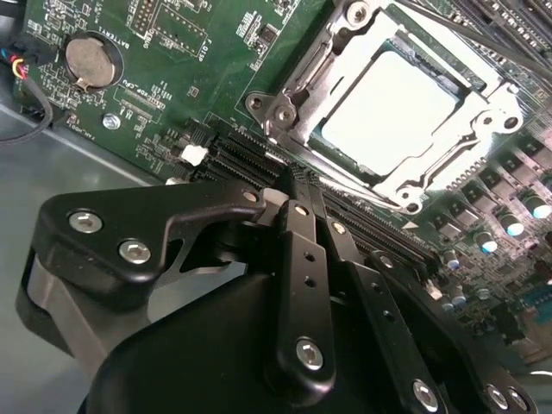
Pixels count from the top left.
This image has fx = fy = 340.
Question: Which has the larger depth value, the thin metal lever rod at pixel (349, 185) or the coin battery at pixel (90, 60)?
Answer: the thin metal lever rod

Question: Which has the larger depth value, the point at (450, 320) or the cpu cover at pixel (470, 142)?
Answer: the cpu cover at pixel (470, 142)

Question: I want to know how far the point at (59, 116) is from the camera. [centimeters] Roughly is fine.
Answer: 16 centimeters

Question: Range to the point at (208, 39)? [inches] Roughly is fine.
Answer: 5 inches

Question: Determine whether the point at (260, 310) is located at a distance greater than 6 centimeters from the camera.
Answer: yes

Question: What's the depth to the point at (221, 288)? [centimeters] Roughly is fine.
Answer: 8 centimeters

